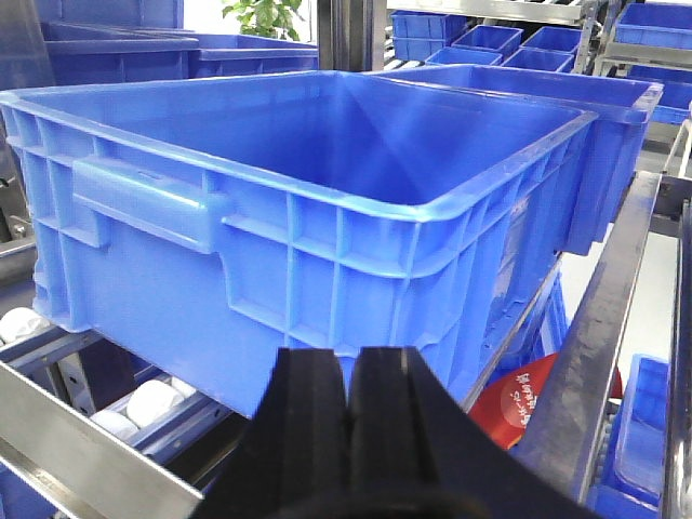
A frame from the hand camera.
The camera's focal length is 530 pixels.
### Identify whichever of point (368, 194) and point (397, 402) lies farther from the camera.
Point (368, 194).

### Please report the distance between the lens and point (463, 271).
11.0in.

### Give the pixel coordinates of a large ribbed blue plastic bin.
(315, 207)

